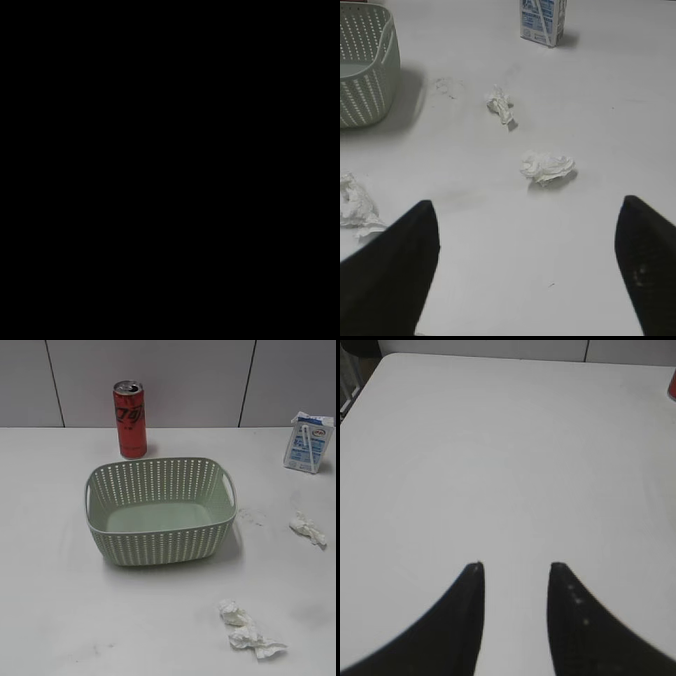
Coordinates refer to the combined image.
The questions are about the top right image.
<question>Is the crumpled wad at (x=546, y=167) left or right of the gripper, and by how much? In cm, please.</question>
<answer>2.3 centimetres right to line up with the crumpled wad at (x=546, y=167).</answer>
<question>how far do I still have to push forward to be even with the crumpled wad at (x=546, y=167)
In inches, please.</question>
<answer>That'd be 9.2 inches.</answer>
